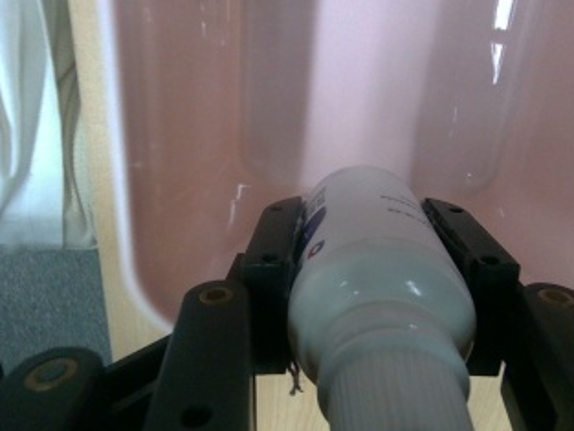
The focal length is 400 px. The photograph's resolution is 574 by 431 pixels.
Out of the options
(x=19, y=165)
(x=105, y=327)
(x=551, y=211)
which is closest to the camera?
(x=551, y=211)

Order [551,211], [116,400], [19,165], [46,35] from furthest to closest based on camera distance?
1. [19,165]
2. [46,35]
3. [551,211]
4. [116,400]

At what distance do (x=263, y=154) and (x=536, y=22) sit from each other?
0.490 feet

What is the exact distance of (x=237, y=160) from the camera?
217 mm

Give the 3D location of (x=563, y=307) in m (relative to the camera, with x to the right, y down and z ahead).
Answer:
(0.047, 0.016, 0.064)

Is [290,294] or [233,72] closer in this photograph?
[290,294]

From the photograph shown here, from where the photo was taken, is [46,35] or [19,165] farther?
[19,165]

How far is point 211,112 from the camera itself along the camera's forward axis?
19.8 centimetres

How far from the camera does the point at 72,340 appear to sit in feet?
3.332

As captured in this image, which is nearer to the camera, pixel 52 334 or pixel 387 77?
pixel 387 77

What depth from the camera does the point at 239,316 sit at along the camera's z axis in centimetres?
6.7

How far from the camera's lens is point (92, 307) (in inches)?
38.13

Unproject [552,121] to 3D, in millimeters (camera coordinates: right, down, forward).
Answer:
(131, -46, 184)

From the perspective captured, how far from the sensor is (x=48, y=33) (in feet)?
0.737

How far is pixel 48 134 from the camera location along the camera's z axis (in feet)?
0.811

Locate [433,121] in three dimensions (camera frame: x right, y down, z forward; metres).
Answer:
(0.077, -0.049, 0.203)

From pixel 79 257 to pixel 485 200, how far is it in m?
0.902

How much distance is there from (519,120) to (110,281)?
253mm

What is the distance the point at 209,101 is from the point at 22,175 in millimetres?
139

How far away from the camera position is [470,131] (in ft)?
0.667

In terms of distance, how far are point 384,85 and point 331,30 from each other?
37mm

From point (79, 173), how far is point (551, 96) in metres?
0.276

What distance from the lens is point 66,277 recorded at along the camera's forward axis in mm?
939
